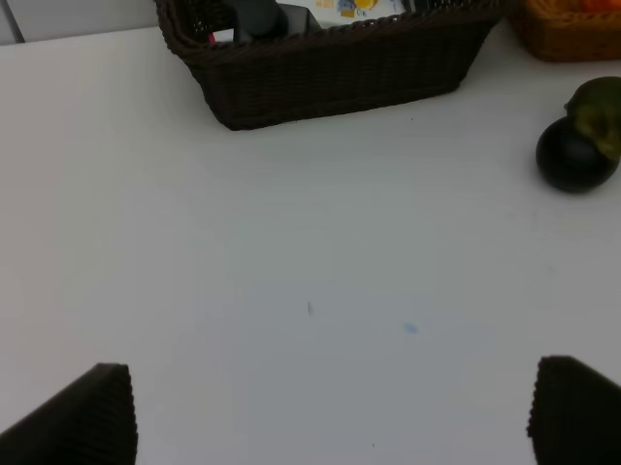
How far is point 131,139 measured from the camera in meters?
0.524

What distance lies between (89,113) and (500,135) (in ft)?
1.223

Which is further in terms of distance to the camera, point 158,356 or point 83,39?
point 83,39

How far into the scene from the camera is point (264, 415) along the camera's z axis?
0.377 m

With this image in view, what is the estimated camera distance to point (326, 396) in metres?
0.385

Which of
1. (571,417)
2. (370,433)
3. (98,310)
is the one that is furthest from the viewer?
(98,310)

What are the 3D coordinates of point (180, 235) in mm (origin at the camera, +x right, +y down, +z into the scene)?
(-106, 0, 462)

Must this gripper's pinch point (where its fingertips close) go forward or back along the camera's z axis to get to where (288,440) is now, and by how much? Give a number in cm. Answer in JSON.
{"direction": "forward", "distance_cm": 24.4}

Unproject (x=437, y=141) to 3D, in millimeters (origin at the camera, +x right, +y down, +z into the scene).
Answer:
(108, -84, 525)

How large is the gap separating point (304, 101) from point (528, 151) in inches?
7.91

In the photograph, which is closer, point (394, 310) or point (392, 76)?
point (394, 310)

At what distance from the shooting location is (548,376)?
11.5 cm

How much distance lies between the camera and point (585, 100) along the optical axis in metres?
0.478

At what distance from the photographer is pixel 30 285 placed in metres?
0.433

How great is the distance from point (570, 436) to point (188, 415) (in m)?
0.308

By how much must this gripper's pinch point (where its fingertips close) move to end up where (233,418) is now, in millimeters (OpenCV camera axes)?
(-56, 86, 252)

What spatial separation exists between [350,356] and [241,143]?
0.733 feet

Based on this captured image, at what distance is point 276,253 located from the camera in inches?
17.81

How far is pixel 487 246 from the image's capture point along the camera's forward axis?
0.457 meters

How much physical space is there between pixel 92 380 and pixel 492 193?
1.407 ft

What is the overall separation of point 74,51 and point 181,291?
0.315 meters

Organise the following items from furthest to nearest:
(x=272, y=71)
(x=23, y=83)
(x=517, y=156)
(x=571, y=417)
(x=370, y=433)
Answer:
(x=23, y=83) → (x=517, y=156) → (x=272, y=71) → (x=370, y=433) → (x=571, y=417)

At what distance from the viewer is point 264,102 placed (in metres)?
0.503

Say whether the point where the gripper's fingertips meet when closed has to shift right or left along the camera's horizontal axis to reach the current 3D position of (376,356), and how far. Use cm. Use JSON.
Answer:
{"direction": "right", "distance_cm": 3.8}

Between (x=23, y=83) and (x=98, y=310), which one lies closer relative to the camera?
(x=98, y=310)

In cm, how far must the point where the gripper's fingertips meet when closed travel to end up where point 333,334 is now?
29.0

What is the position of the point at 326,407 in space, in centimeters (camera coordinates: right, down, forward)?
(0.7, 11.0, 38.0)
